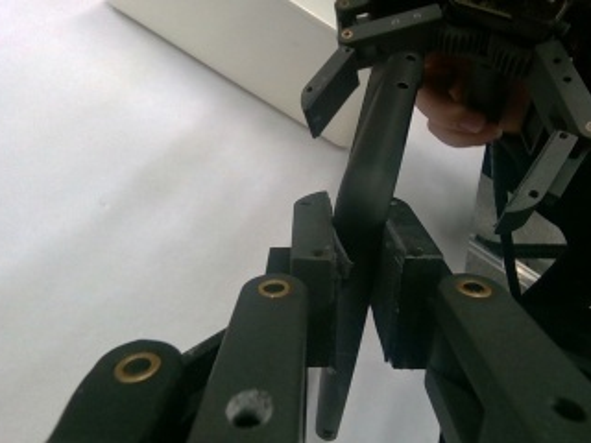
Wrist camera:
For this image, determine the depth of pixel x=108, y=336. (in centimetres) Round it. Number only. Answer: 21
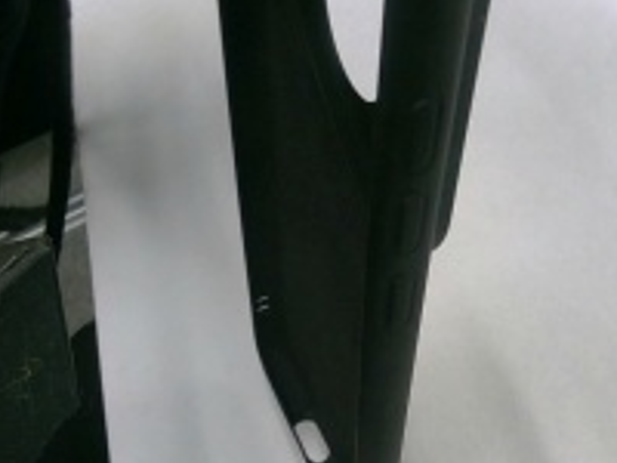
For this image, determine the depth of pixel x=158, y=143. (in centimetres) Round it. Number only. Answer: 34
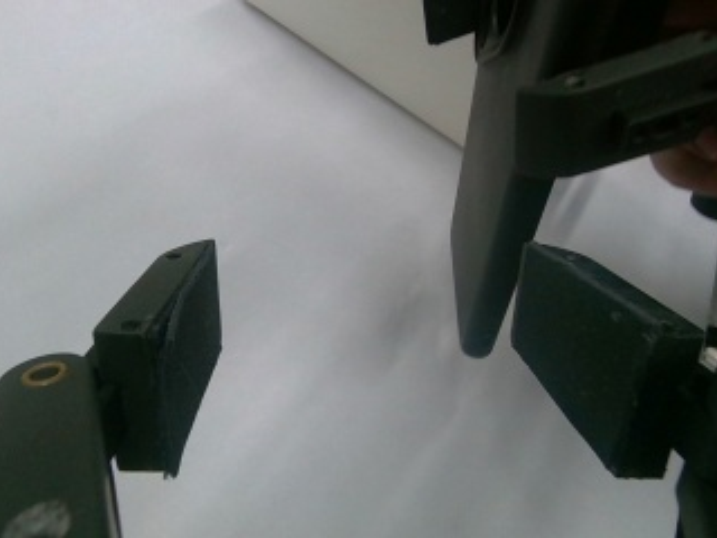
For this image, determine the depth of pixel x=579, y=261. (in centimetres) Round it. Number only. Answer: 10
